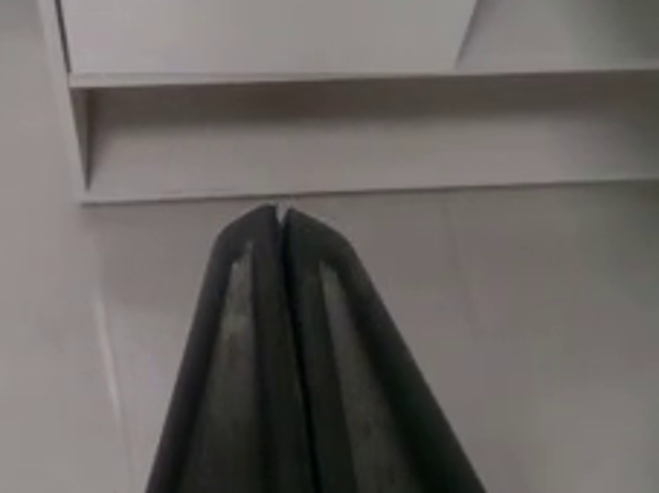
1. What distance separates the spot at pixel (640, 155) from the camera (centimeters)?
Looks like 64.8 cm.
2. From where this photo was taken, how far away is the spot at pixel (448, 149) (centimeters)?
62.7 cm from the camera.
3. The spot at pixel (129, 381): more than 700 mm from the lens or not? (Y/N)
N.
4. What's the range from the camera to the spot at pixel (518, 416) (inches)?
The camera is 21.5 in from the spot at pixel (518, 416).
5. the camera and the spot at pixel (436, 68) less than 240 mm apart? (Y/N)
N.
